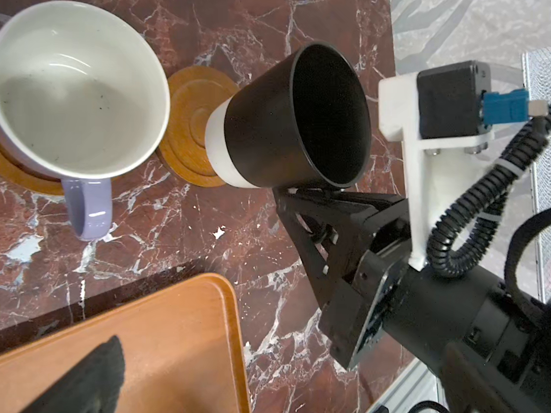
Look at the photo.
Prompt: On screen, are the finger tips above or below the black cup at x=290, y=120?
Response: below

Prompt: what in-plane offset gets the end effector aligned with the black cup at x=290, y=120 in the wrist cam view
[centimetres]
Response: right by 0.8cm, then up by 2.8cm

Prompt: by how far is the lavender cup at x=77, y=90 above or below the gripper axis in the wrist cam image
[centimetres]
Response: up by 2.9cm

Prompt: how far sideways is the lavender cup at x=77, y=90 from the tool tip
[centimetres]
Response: left by 15.0cm

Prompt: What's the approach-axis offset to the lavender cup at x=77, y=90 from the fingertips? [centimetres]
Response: 18.8cm

